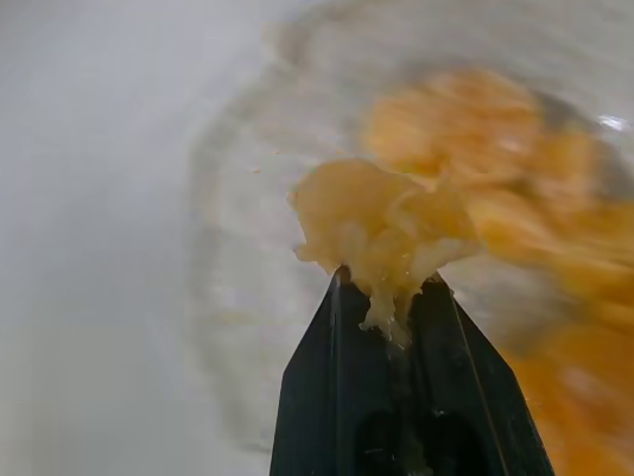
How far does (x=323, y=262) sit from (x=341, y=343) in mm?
22

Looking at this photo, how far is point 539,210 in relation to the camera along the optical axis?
0.169 m

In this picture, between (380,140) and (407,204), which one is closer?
(407,204)

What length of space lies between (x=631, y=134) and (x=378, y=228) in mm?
148

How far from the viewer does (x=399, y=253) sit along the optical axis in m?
0.080

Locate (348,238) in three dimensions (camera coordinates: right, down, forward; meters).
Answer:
(0.006, 0.000, 0.085)

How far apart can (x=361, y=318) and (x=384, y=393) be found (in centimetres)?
1.4

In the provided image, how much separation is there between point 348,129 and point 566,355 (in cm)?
12.0

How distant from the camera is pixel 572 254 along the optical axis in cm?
16.4

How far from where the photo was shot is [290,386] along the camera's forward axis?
6.7cm

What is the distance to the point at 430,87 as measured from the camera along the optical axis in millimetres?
187

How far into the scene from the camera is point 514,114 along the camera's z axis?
0.579 ft

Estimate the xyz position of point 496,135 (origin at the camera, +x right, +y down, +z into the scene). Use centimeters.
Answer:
(6.9, -4.0, 17.8)

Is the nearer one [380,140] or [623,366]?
[623,366]

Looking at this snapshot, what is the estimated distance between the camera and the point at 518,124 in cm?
17.6

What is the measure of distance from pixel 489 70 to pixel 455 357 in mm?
158

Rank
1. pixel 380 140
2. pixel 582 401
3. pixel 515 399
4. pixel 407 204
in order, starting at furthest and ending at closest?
pixel 380 140 → pixel 582 401 → pixel 407 204 → pixel 515 399

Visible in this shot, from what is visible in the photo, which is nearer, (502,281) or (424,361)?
(424,361)

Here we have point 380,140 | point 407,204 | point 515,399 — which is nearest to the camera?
point 515,399

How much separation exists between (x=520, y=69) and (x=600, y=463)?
0.146 metres

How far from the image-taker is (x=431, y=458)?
0.063 m

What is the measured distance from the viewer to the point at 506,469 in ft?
0.183

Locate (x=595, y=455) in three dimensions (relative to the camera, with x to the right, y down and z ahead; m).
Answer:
(0.086, 0.068, 0.141)
